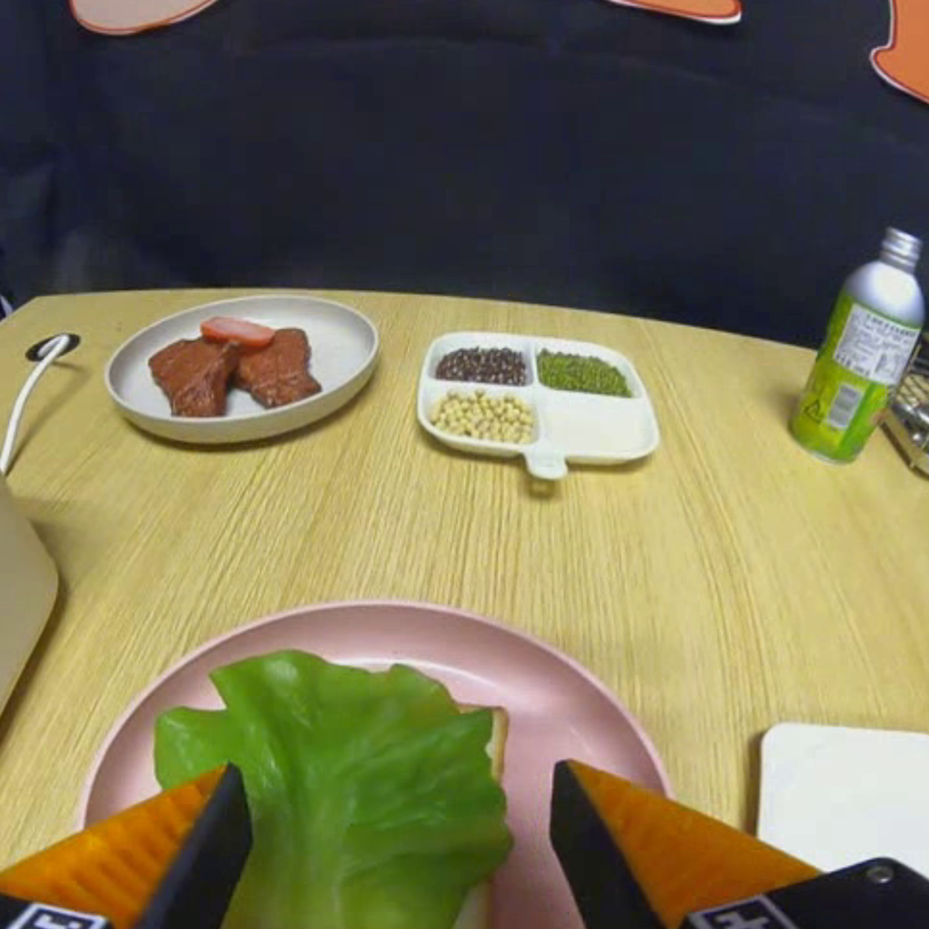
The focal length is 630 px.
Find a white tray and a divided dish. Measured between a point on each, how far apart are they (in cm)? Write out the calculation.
White tray: pixel (872, 795), depth ≈ 19.0 cm
Divided dish: pixel (539, 401), depth ≈ 40.6 cm
Gap across the image ≈ 25.4 cm
Depth gap = 40.6 - 19.0 = 21.6 cm
Distance = √(gap across the image² + depth gap²) = √(25.4² + 21.6²) = 33.3 cm
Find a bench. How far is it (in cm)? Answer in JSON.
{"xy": [693, 574], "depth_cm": 30.9}
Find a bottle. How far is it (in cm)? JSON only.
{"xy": [858, 354], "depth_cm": 33.0}
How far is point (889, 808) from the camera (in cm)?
18.2
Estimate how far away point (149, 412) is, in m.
0.405
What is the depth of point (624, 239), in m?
0.577
